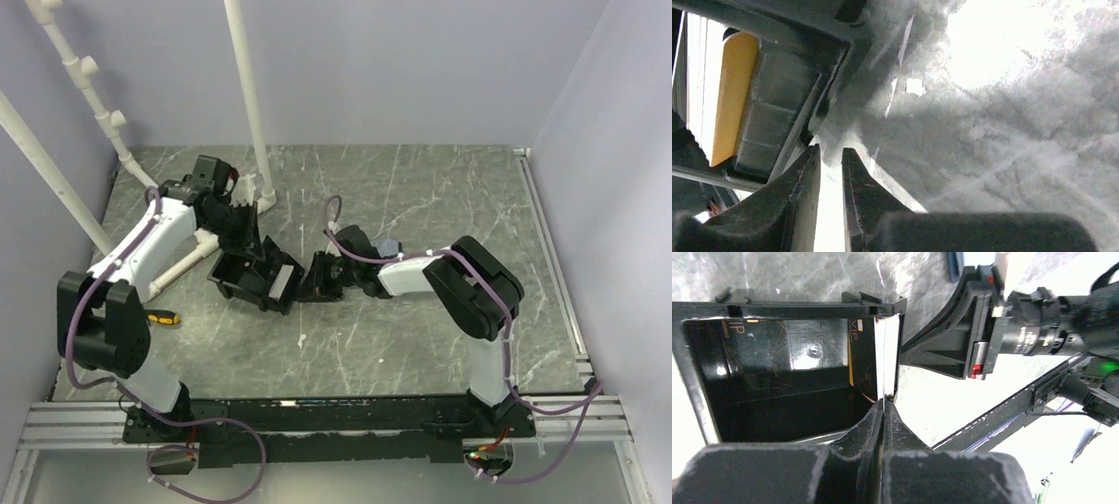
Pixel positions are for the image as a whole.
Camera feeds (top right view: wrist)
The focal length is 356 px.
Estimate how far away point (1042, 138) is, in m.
0.091
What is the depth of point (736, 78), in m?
0.118
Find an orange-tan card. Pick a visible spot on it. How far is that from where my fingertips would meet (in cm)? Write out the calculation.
Where the fingertips would meet: pixel (829, 153), depth ~ 14.9 cm
Orange-tan card: pixel (733, 96), depth ~ 12.5 cm
Ahead = object depth - fingertip depth = 12.5 - 14.9 = -2.4 cm
Right of the fingertips ~ -3.3 cm
Down from the fingertips ~ -2.3 cm
Straight-line distance = sqrt(ahead**2 + right**2 + down**2) = sqrt((-2.4)**2 + (-3.3)**2 + (-2.3)**2) = 4.7 cm
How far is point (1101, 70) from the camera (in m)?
0.076
